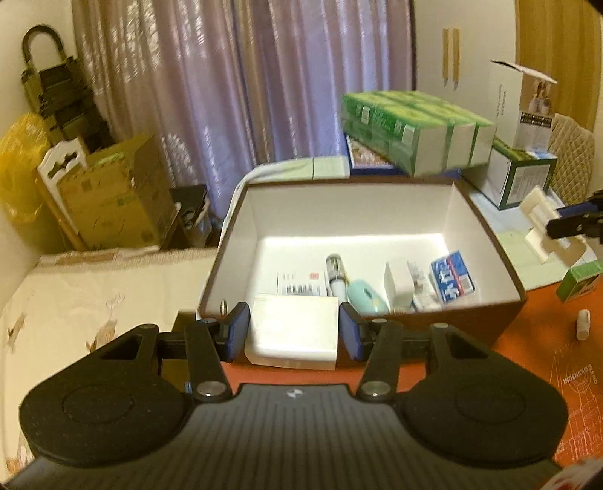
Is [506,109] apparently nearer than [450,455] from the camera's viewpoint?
No

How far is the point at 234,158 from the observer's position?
1593 millimetres

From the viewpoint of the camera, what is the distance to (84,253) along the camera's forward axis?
97.9 cm

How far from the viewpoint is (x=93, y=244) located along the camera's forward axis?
1001 mm

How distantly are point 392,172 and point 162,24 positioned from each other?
143.8 cm

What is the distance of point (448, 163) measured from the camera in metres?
0.460

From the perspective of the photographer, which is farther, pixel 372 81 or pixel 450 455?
pixel 372 81

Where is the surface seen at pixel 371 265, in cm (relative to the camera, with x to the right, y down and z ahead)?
(12.2, 4.0, 43.4)

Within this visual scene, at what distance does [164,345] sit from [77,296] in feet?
3.484

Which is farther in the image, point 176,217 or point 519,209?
point 176,217

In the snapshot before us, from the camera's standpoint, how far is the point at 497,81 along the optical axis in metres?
0.436

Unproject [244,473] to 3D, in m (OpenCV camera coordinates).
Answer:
(-0.009, 0.041, 0.036)

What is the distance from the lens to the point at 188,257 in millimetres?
911

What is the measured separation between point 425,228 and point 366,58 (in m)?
1.137

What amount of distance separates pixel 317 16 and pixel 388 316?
1420 millimetres

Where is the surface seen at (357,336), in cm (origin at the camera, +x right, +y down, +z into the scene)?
(2.5, 3.9, 10.6)

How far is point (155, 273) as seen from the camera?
0.872 metres

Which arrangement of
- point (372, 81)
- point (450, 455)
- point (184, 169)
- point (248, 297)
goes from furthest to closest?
point (184, 169)
point (372, 81)
point (248, 297)
point (450, 455)

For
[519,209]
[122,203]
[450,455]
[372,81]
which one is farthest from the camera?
[372,81]

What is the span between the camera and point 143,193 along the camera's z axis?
944 millimetres

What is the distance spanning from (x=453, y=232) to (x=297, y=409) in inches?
17.75

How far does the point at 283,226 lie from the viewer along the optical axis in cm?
48.2

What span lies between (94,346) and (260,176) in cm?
71.0
